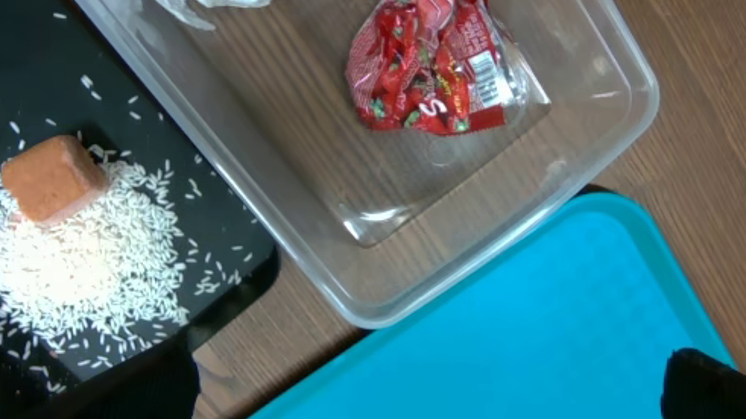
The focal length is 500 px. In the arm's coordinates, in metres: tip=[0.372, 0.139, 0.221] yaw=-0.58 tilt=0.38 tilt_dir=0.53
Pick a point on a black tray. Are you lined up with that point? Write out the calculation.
Black tray: pixel (23, 53)
Going straight down, the gripper lands at: (367, 204)
Offset right in the picture ≈ -0.190 m
Offset up in the picture ≈ 0.088 m
Picture right, in the arm's axes = (cos(yaw), sin(yaw)) = (cos(-0.58), sin(-0.58)) = (0.836, -0.548)
Picture up, in the arm's axes = (-sin(yaw), cos(yaw)) = (0.548, 0.836)
Move = offset right × picture right + offset up × picture up = -0.190 × (0.836, -0.548) + 0.088 × (0.548, 0.836) = (-0.111, 0.178) m
New position = tip + move = (0.372, 0.139) + (-0.111, 0.178) = (0.261, 0.317) m
Length of the move = √((-0.111)² + 0.178²) = 0.210 m
Lined up (within 0.02 m)? 0.210 ≥ 0.02, so no
